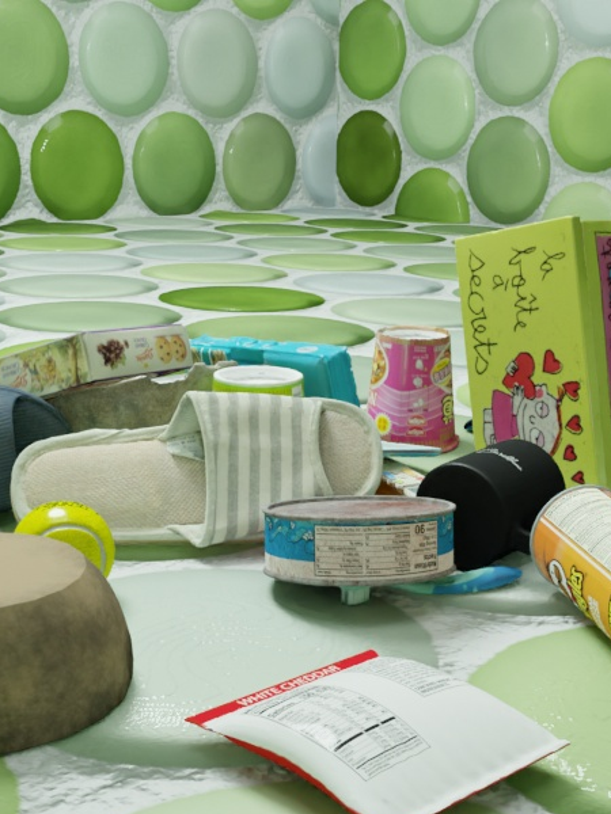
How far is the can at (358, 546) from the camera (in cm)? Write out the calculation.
Edges: (264, 544), (453, 538)
Real span parallel to the image plane ≈ 12.7 cm
Apparent span = √((453 − 264)² + (544 − 538)²) = 189 px
Focal length ≈ 1250 px
Distance = focal length × real span ÷ apparent span = 1250 × 12.7 ÷ 189 = 84.0 cm
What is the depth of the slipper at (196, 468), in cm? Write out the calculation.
Edges: (13, 468), (382, 468)
Real span parallel to the image plane ≈ 26.8 cm
Apparent span = 382 − 13 = 369 px
Distance = focal length × real span ÷ apparent span = 1250 × 26.8 ÷ 369 = 90.8 cm
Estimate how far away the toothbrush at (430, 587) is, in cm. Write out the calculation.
Edges: (341, 600), (522, 574)
Real span parallel to the image plane ≈ 12.3 cm
Apparent span = √((522 − 341)² + (600 − 574)²) = 183 px
Distance = focal length × real span ÷ apparent span = 1250 × 12.3 ÷ 183 = 84.0 cm
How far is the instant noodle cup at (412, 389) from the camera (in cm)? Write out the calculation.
Edges: (410, 326), (410, 449)
Real span parallel to the image plane ≈ 11.7 cm
Apparent span = 449 − 326 = 123 px
Distance = focal length × real span ÷ apparent span = 1250 × 11.7 ÷ 123 = 118.9 cm
